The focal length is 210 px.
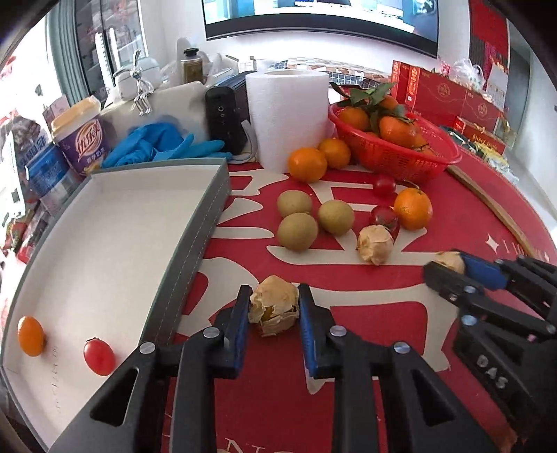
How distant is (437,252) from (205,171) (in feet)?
0.690

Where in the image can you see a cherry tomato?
[99,356]

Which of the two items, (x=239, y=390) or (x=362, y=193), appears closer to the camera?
(x=239, y=390)

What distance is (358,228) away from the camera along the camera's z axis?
15.9 cm

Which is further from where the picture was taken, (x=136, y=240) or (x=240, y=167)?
(x=240, y=167)

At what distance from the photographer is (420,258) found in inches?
5.37

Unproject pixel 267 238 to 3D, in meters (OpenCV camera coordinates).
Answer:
(-0.004, 0.001, 0.157)

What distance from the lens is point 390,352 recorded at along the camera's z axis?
0.063m

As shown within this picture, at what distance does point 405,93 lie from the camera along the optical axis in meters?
0.960

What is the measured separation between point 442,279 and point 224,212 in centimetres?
17.2

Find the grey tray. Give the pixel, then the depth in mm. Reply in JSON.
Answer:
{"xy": [194, 223], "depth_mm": 128}

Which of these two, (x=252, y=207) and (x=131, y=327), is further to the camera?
(x=252, y=207)

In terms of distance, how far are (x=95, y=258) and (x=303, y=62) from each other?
62.63 inches

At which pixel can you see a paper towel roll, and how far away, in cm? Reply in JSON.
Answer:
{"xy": [287, 114], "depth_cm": 16.6}

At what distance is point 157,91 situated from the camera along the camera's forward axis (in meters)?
0.171

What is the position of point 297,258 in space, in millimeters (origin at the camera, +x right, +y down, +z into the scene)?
(17, 14, 145)

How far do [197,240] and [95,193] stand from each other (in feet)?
0.681

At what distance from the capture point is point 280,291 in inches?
4.06

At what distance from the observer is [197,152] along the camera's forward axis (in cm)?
20.2

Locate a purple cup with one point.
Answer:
(81, 139)

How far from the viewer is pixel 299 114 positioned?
0.168 m

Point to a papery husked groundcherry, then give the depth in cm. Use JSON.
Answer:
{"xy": [274, 308], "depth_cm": 9.8}
